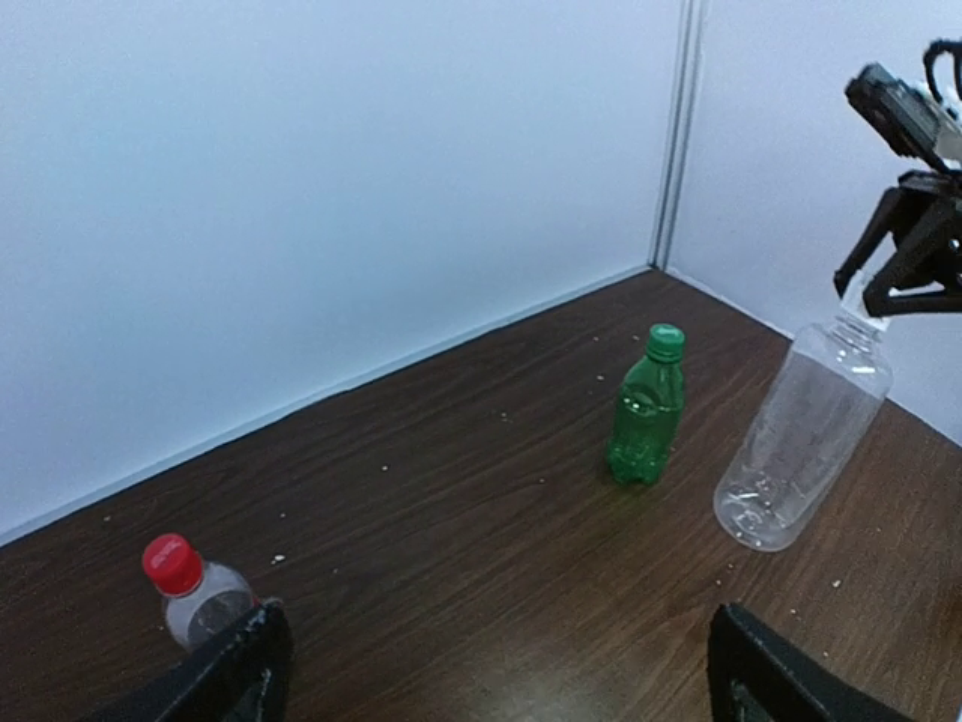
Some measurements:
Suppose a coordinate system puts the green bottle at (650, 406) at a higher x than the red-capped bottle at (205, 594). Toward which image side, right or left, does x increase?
right

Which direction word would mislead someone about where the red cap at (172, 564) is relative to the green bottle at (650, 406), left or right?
right

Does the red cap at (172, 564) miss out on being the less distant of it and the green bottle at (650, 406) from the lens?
no

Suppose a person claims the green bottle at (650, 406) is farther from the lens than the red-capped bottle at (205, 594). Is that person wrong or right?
right

